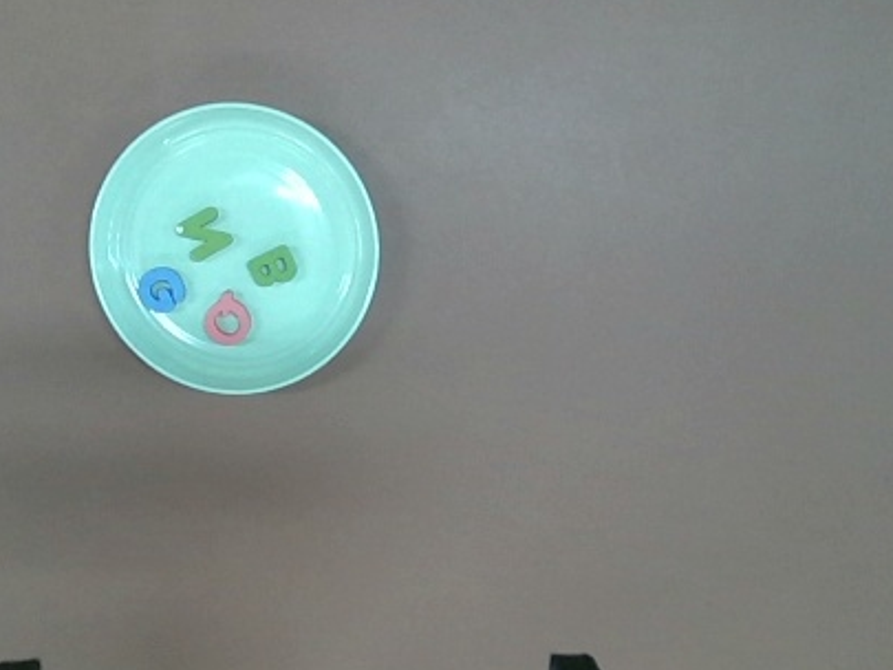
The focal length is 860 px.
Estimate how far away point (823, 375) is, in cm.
61.7
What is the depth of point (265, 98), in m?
0.591
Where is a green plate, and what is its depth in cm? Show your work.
Pixel: (305, 201)
Edges: (89, 249), (378, 249)
Size in the image = 378 - 89 = 289 px
Actual size ≈ 19.8 cm
Depth = focal length · actual size / size in the image = 860 · 19.8 / 289 = 58.9 cm
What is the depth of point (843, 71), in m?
0.582
